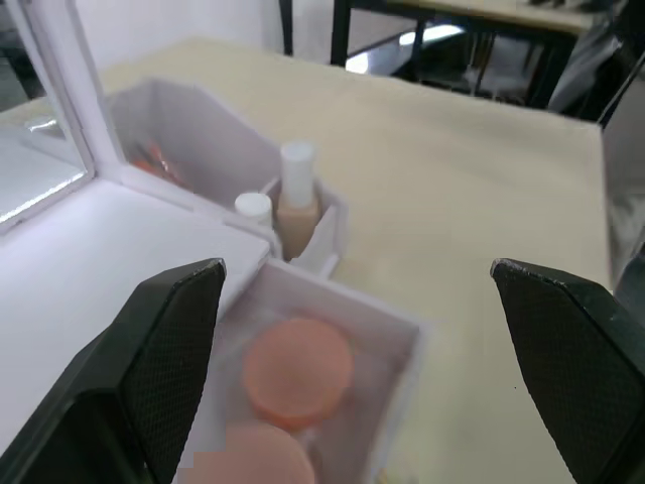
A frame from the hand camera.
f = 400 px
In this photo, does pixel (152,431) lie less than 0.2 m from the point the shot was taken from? yes
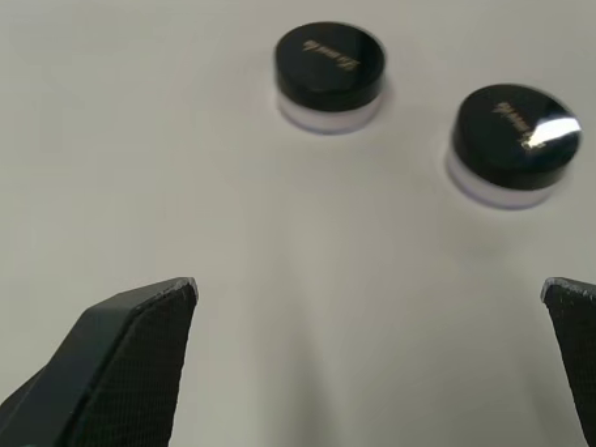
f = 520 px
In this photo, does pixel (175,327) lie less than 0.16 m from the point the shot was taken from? yes
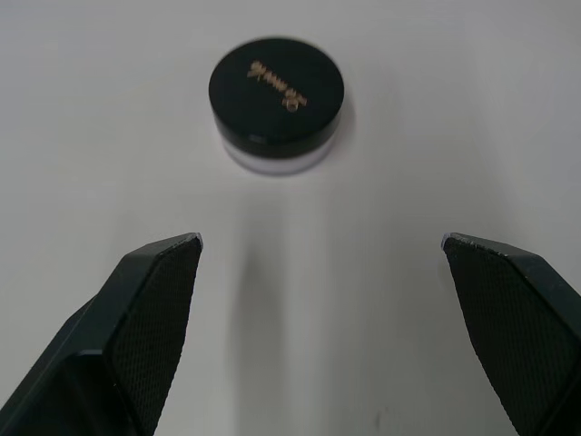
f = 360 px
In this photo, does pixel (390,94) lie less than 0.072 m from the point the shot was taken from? no
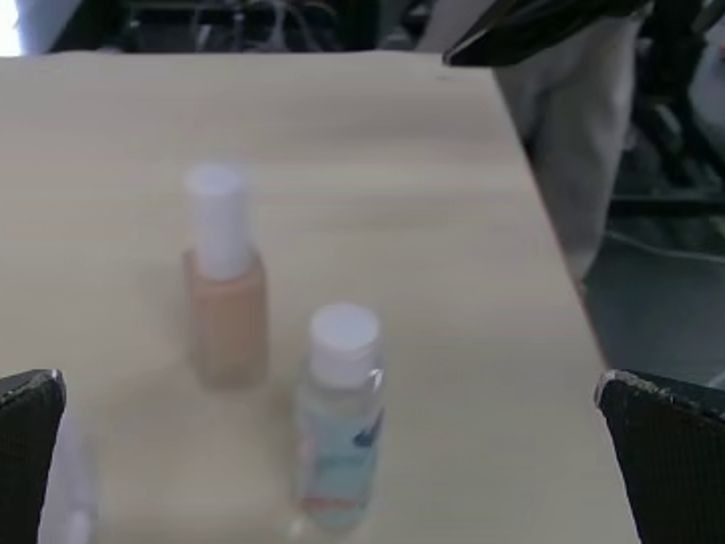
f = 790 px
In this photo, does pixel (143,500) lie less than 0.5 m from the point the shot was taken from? yes
